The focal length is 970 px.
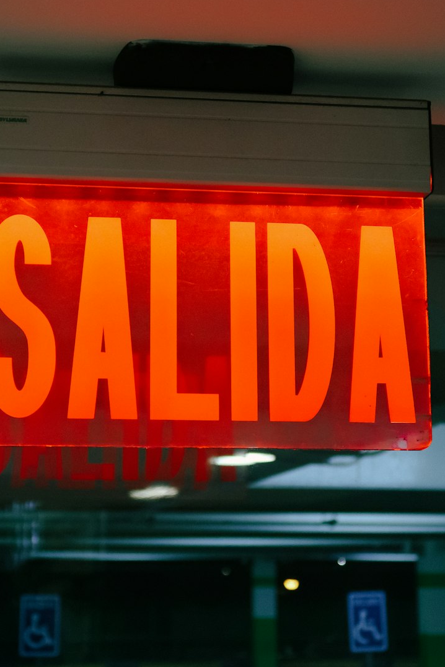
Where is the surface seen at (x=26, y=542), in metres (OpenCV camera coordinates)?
(-3.42, 3.65, 16.89)

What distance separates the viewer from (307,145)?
56.3 inches

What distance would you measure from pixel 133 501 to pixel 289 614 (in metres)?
11.2

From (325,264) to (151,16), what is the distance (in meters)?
0.45

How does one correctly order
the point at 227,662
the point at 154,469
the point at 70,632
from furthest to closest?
the point at 227,662
the point at 70,632
the point at 154,469

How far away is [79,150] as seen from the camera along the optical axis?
1386 mm

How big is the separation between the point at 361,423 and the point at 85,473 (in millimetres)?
10534

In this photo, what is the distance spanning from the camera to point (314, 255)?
142cm

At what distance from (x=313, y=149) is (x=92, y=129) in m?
0.33

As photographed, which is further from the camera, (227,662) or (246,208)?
(227,662)

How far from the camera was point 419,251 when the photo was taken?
145 centimetres

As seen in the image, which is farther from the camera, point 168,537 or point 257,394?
point 168,537

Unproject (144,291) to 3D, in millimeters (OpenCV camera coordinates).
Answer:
(-113, -61, 1383)

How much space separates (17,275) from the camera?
4.45 feet

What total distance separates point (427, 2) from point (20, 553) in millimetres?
16854

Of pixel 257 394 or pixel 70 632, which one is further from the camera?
pixel 70 632

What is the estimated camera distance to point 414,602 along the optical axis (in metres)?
25.7

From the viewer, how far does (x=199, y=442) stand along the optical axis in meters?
1.37

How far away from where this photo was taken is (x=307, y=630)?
89.4 feet

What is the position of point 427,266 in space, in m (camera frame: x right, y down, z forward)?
(0.55, -0.18, 2.62)

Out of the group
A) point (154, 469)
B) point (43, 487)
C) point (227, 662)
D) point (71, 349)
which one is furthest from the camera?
point (227, 662)

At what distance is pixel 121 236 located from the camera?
1396 mm

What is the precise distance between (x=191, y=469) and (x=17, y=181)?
38.4 ft
